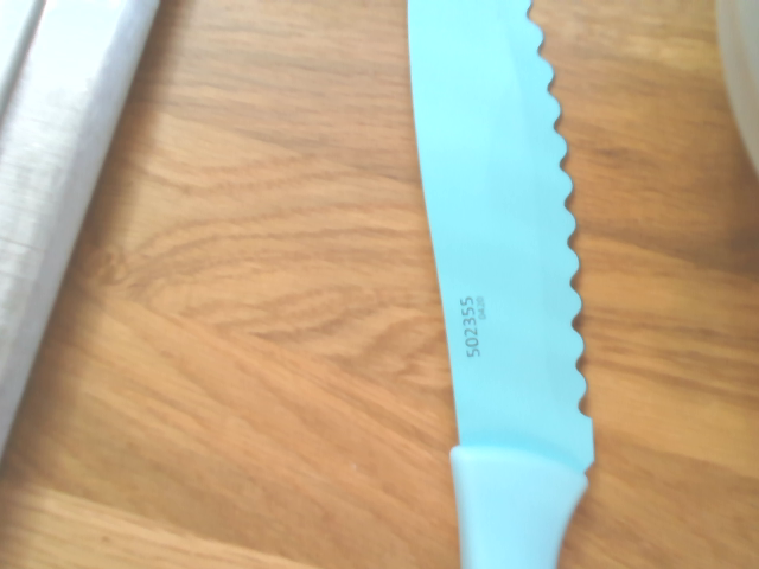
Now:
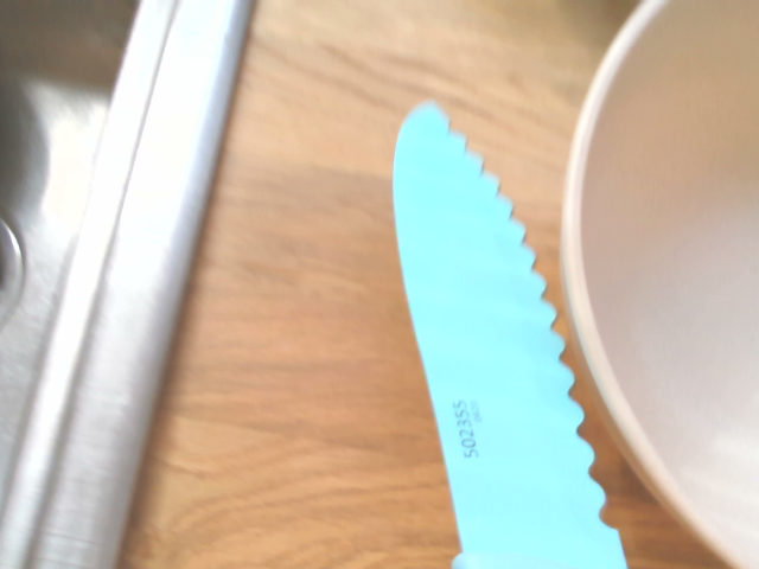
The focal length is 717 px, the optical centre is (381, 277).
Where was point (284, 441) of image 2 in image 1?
[298, 159]
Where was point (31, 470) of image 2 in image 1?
out of view
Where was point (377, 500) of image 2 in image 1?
[413, 248]
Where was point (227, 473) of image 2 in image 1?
[220, 190]
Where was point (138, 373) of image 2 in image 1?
[107, 38]
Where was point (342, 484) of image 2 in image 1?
[369, 222]
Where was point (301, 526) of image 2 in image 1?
[312, 268]
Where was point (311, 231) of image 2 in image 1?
out of view
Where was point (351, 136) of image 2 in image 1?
out of view
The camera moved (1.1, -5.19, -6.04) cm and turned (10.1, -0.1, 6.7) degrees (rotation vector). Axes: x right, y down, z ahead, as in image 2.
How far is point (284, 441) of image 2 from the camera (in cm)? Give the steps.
Same point in image 1: (298, 159)
Lens distortion: small
Without the rotation = (298, 159) rotated by (-10.1, 0.1, -6.7) degrees = (295, 296)
Parallax in y = 296 - 441 = -145 px
Pixels from centre = 296 - 277 = 19 px
Depth = (focal length * move down - pixels from centre * move ahead) / parallax = (717 * (-5.19) - 19 * (-6.04)) / (-145) = (-3721.23 - (-114.76)) / (-145) = -3606.47 / (-145) = 24.9 cm
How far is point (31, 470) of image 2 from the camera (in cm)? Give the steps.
Same point in image 1: out of view, so can't triangulate
Depth ~ 23.9 cm
